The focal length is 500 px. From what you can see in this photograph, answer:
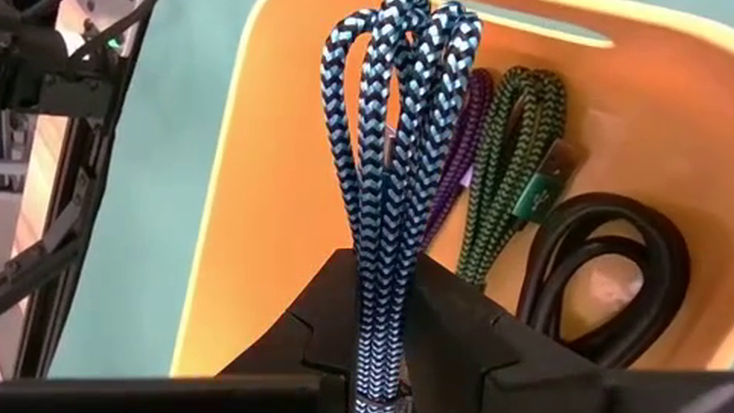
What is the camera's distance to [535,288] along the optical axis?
14.9 centimetres

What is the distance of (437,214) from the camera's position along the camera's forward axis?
0.17 m

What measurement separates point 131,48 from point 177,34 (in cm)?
5.0

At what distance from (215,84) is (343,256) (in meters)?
0.18

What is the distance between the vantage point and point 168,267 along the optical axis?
30.3 cm

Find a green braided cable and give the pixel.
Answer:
(513,150)

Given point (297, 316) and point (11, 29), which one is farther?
point (11, 29)

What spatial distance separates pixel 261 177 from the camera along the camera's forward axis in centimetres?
15.9

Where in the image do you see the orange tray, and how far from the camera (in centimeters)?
[710,119], 12.0 centimeters

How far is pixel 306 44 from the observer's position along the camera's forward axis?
0.15 m

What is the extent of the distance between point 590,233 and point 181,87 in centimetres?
22.4

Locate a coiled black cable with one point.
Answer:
(612, 272)

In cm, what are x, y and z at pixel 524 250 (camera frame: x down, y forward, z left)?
(1.4, 16.2, -5.1)

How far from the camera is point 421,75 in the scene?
7.9 cm

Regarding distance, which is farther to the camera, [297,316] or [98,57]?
[98,57]

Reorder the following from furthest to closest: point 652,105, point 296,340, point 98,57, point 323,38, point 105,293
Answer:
point 105,293 > point 98,57 > point 323,38 > point 652,105 > point 296,340

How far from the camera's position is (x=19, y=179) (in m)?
1.70

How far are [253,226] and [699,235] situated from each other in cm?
12.9

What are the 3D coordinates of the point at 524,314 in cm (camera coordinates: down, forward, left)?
(3.2, 15.1, -4.7)

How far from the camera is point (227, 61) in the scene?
24.4 centimetres
